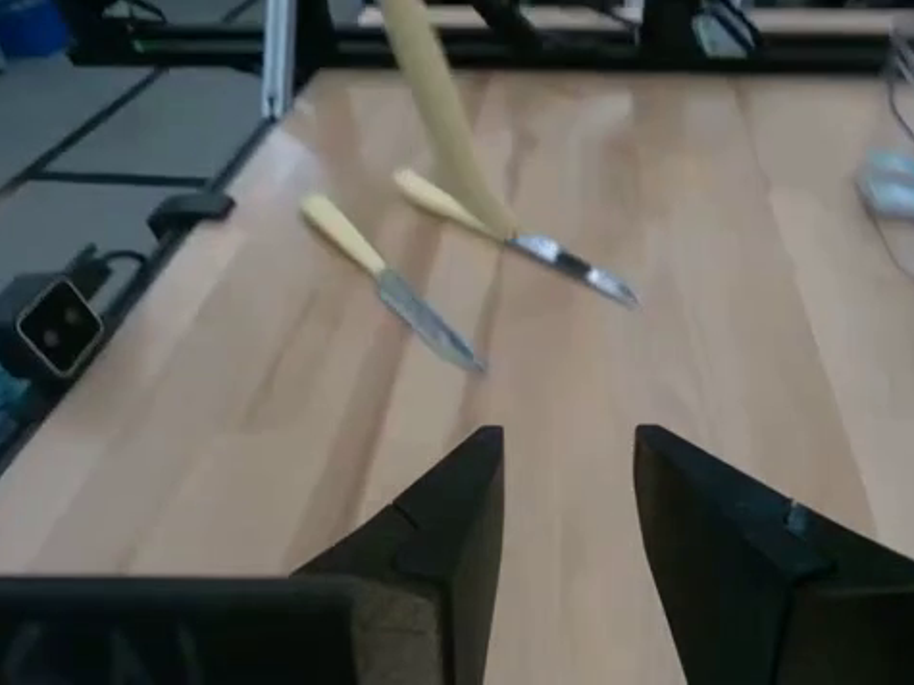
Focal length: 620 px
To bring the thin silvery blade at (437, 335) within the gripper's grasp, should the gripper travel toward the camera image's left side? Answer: yes
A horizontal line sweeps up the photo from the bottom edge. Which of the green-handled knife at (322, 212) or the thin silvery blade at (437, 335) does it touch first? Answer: the thin silvery blade
